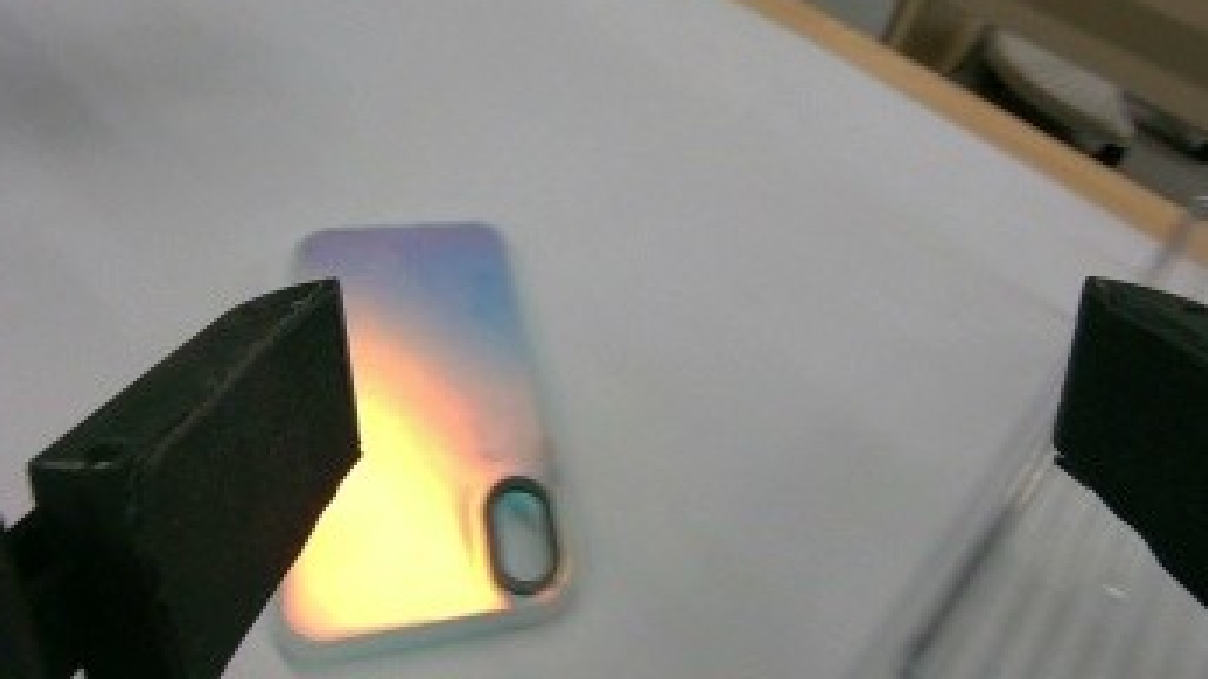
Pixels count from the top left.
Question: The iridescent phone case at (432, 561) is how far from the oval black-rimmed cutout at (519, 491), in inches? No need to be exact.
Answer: 1 in

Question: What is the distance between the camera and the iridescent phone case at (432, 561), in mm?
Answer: 202 mm

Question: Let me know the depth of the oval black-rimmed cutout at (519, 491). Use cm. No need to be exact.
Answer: 22 cm

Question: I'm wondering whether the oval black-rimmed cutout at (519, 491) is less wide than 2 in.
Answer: yes

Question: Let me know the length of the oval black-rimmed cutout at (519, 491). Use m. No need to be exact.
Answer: 0.03 m

